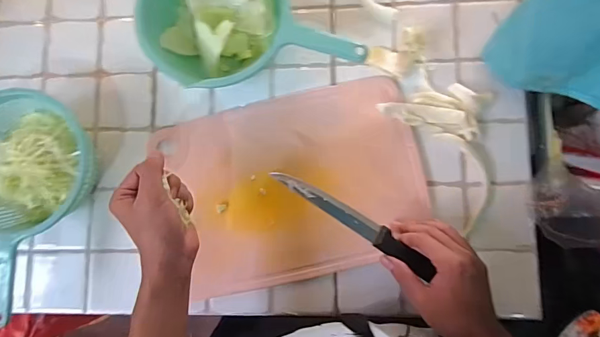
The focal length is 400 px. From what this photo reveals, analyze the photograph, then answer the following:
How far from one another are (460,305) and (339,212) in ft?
0.511

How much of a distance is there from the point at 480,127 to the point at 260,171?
29.1 centimetres

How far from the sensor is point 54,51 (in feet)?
1.930

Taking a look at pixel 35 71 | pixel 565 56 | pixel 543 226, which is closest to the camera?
pixel 565 56

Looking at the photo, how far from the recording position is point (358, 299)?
51.0cm

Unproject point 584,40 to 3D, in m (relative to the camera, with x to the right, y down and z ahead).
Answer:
(0.275, -0.123, 0.385)

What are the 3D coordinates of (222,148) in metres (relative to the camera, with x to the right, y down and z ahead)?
(-0.104, -0.027, 0.535)

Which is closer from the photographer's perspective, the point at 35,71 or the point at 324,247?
the point at 324,247

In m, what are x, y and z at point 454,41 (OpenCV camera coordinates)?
(0.207, -0.171, 0.536)

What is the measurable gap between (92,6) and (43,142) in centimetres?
22.6

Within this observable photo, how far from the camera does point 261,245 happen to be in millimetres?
523

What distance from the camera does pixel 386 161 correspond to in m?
0.520

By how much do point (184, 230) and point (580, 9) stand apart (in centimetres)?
43.1

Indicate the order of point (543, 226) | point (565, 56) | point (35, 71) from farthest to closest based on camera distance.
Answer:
point (35, 71)
point (543, 226)
point (565, 56)

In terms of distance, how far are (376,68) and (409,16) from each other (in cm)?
8.5

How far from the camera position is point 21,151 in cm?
48.6

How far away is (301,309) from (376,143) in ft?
0.774

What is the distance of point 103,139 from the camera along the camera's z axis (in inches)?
22.88

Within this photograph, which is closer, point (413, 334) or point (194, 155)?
point (413, 334)

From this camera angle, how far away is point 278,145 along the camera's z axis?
0.538 meters

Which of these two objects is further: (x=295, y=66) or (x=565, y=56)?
(x=295, y=66)

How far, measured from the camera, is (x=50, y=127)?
51.5 centimetres

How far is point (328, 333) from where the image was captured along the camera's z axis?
43.7 cm
